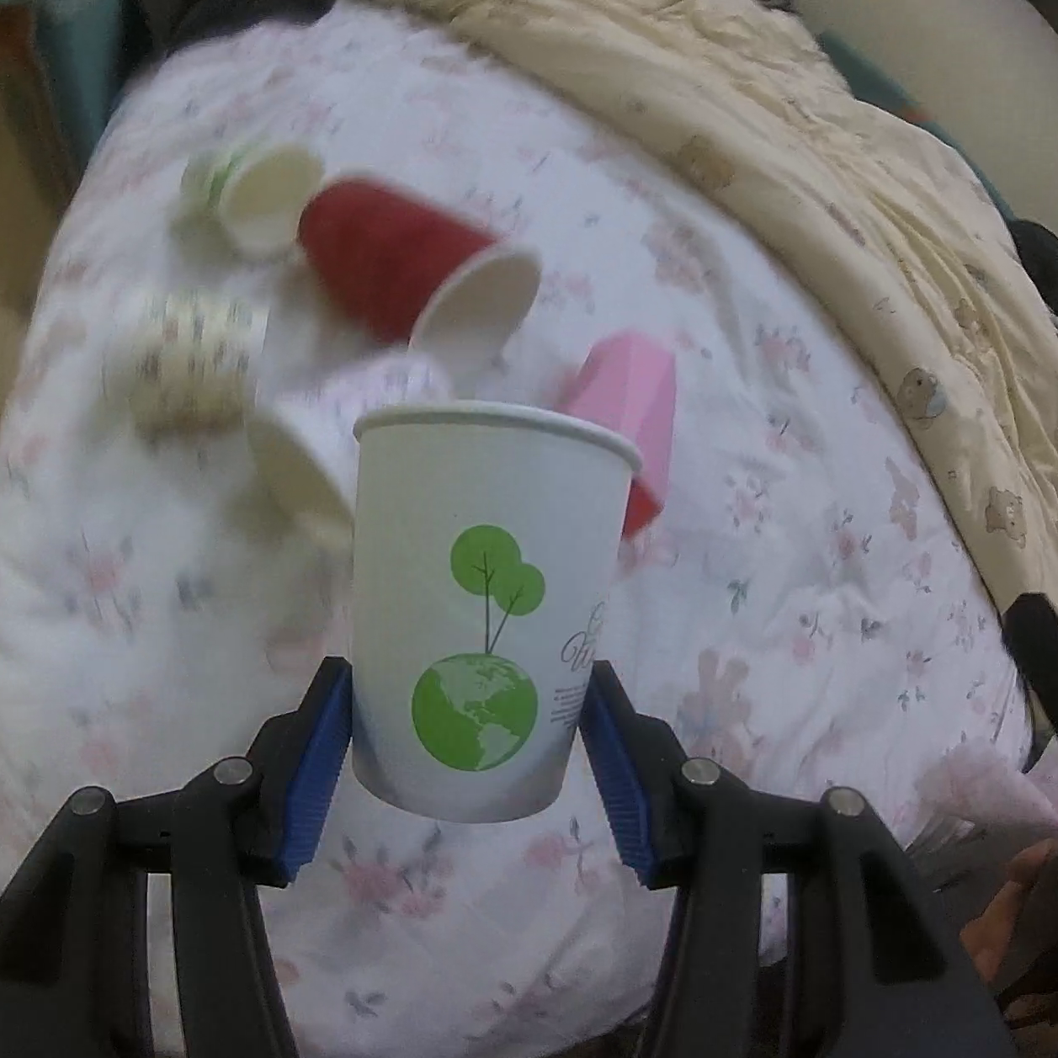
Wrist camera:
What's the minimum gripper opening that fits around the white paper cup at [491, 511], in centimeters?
Around 5.1 centimeters across.

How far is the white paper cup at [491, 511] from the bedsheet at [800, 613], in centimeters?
About 28.2 centimeters apart.

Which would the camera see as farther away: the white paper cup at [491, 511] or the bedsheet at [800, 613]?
The farther one is the bedsheet.

